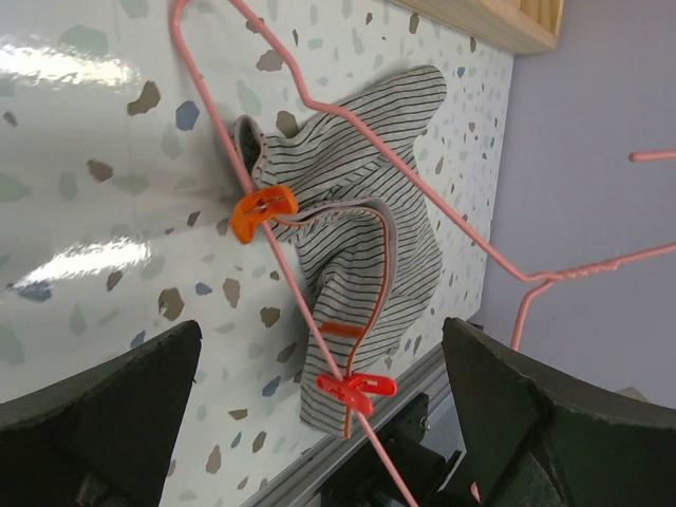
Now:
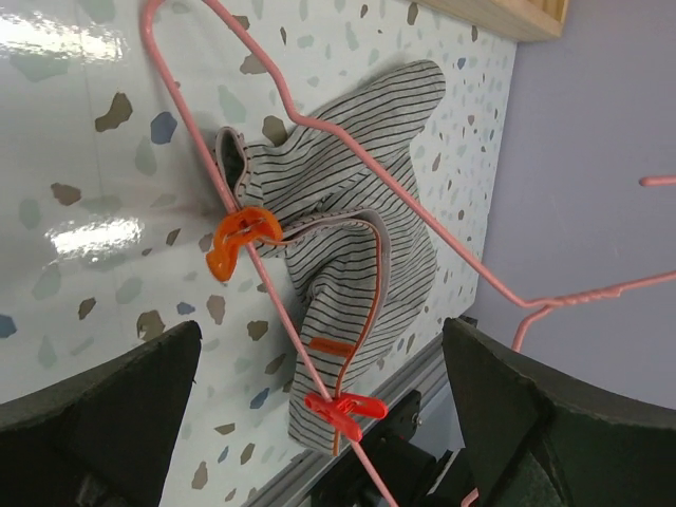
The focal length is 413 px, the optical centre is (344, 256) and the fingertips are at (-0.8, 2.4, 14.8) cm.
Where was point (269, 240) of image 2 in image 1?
[284, 220]
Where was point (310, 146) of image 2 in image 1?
[320, 140]
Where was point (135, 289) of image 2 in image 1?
[158, 266]
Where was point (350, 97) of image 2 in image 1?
[356, 97]
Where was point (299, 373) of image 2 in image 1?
[311, 355]
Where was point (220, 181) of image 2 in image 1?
[238, 164]
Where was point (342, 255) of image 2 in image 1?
[351, 246]
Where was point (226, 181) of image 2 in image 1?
[244, 164]
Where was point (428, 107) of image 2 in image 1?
[430, 108]
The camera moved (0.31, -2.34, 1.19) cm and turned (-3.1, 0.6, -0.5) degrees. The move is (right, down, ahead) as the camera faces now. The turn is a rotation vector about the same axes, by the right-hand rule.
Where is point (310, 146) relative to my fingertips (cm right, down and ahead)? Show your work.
Same point in image 1: (320, 140)
Lens distortion: small
Corrected for the turn = (320, 140) rotated by (3.1, -0.6, 0.5) degrees = (316, 115)
Shift in y = 115 − 146 = -31 px
Pixels from centre = 115 − 256 = -141 px
Depth = (focal length × move down − pixels from centre × move ahead) ÷ shift = (413 × (-2.34) − (-141) × 1.19) ÷ (-31) = (-966.42 − (-167.79)) ÷ (-31) = -798.63 ÷ (-31) = 25.8 cm
Right of the camera = (x − centre x) × depth ÷ focal length = (310 − 344) × 25.8 ÷ 413 = -2.1 cm
Down from the camera = (y − centre y) × depth ÷ focal length = (146 − 256) × 25.8 ÷ 413 = -6.9 cm
Offset = (right, down, depth) − fingertips = (-2.1, -6.9, 25.8) − (-0.8, 2.4, 14.8) = (-1.3, -9.3, 11.0) cm
Between the fingers? no
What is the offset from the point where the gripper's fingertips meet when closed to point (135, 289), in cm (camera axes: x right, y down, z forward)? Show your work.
Same point in image 1: (158, 266)
Lens distortion: small
Corrected for the turn = (158, 266) rotated by (3.1, -0.6, 0.5) degrees = (153, 242)
Shift in y = 242 − 289 = -47 px
Pixels from centre = 242 − 256 = -14 px
Depth = (focal length × move down − pixels from centre × move ahead) ÷ shift = (413 × (-2.34) − (-14) × 1.19) ÷ (-47) = (-966.42 − (-16.66)) ÷ (-47) = -949.76 ÷ (-47) = 20.2 cm
Right of the camera = (x − centre x) × depth ÷ focal length = (135 − 344) × 20.2 ÷ 413 = -10.2 cm
Down from the camera = (y − centre y) × depth ÷ focal length = (289 − 256) × 20.2 ÷ 413 = 1.6 cm
Offset = (right, down, depth) − fingertips = (-10.2, 1.6, 20.2) − (-0.8, 2.4, 14.8) = (-9.4, -0.8, 5.4) cm
Between the fingers? no
